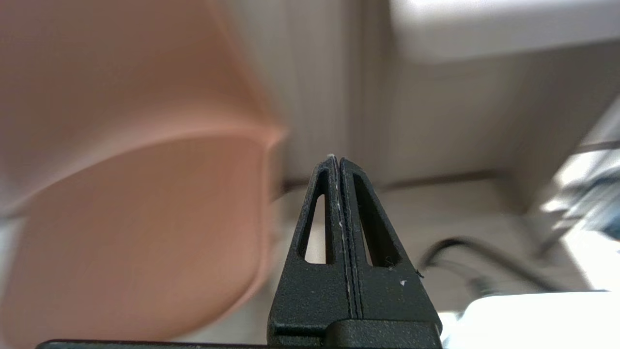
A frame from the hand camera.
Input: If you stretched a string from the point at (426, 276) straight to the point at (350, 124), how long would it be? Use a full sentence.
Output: A string stretched from the point at (426, 276) to the point at (350, 124) would measure 48.8 centimetres.
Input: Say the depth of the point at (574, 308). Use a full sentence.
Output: The point at (574, 308) appears at a camera distance of 53.8 centimetres.
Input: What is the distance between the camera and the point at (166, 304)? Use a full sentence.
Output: The photo places the point at (166, 304) at a depth of 42.5 centimetres.
